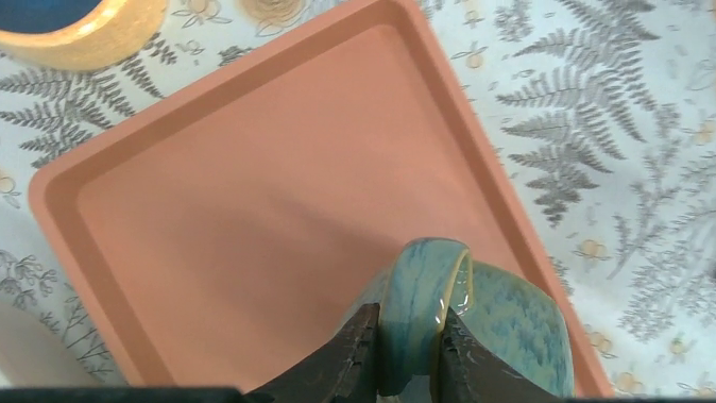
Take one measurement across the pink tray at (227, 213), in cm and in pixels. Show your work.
Actual span ≈ 22.6 cm
Edges: (128, 378), (507, 183)
Span in the image = √((507 - 128)² + (378 - 183)²) = 426 px
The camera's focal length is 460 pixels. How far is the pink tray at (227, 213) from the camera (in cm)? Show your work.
Depth = focal length × actual span / span in the image = 460 × 22.6 / 426 = 24.4 cm
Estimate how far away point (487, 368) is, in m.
0.092
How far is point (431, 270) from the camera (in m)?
0.132
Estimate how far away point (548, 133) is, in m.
0.291
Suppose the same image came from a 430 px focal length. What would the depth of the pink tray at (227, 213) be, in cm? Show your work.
Depth = focal length × actual span / span in the image = 430 × 22.6 / 426 = 22.8 cm
